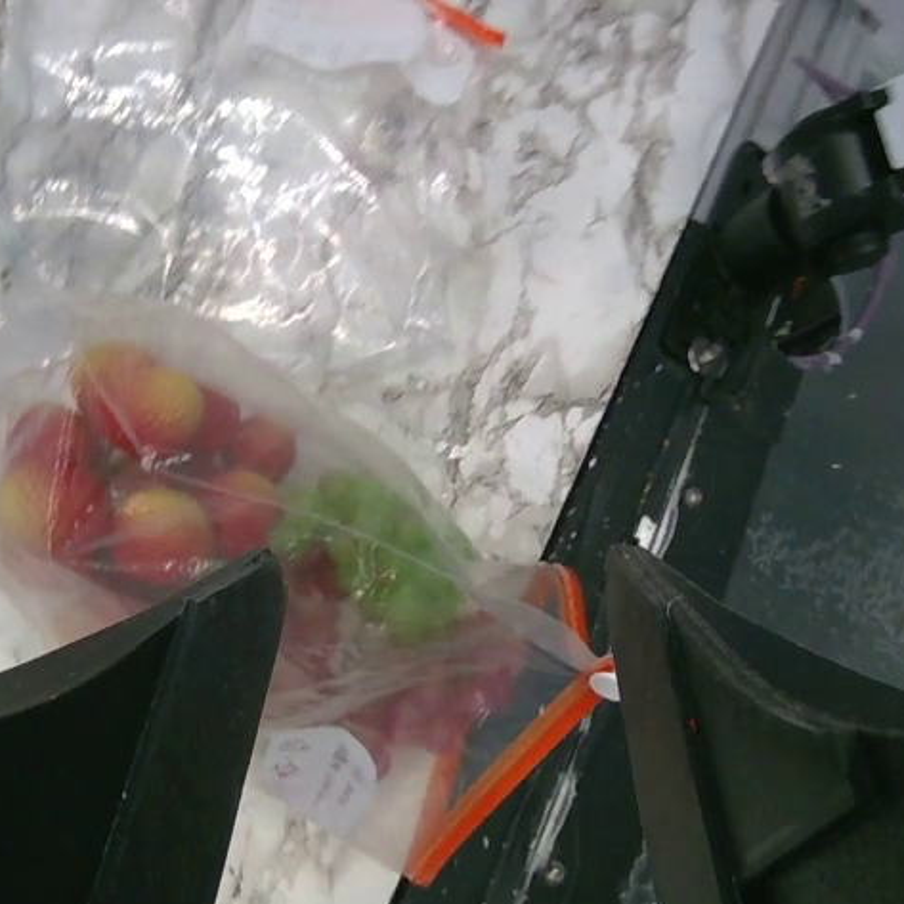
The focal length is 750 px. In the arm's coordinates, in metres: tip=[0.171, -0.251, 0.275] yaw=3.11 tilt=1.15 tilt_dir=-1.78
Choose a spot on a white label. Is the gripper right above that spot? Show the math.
White label: at (322, 33)
Going straight down, the gripper lands at: (277, 620)
Gap right in the picture: about 0.001 m
Gap up in the picture: about 0.337 m
Picture right, in the arm's axes = (cos(yaw), sin(yaw)) = (cos(3.11), sin(3.11)) = (-1.000, 0.032)
Picture up, in the arm's axes = (-sin(yaw), cos(yaw)) = (-0.032, -1.000)
Move = gap right * picture right + gap up * picture up = 0.001 * (-1.000, 0.032) + 0.337 * (-0.032, -1.000) = (-0.012, -0.337) m
Goal = tip + move = (0.171, -0.251) + (-0.012, -0.337) = (0.159, -0.588) m
Length of the move = sqrt((-0.012)^2 + (-0.337)^2) = 0.337 m
Lined up (within 0.02 m)? 0.337 >= 0.02, so no
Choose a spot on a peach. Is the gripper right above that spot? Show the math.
Peach: at (163, 545)
Going straight down, the gripper lands at: (277, 620)
Gap right in the picture: about -0.056 m
Gap up in the picture: about 0.023 m
Picture right, in the arm's axes = (cos(yaw), sin(yaw)) = (cos(3.11), sin(3.11)) = (-1.000, 0.032)
Picture up, in the arm's axes = (-sin(yaw), cos(yaw)) = (-0.032, -1.000)
Move = gap right * picture right + gap up * picture up = -0.056 * (-1.000, 0.032) + 0.023 * (-0.032, -1.000) = (0.055, -0.025) m
Goal = tip + move = (0.171, -0.251) + (0.055, -0.025) = (0.226, -0.276) m
Length of the move = sqrt(0.055^2 + (-0.025)^2) = 0.060 m
Lined up (within 0.02 m)? 0.060 >= 0.02, so no
